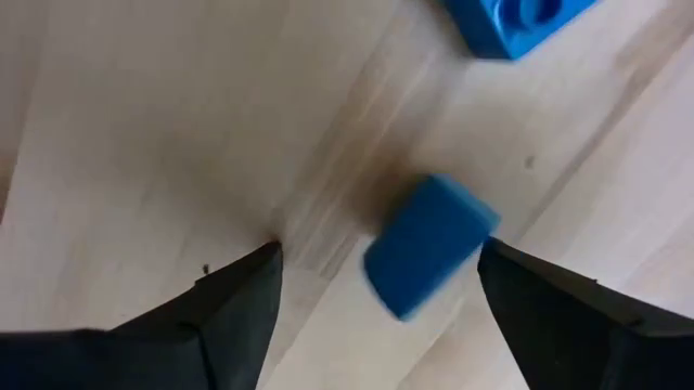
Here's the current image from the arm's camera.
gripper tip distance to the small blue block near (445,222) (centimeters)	3
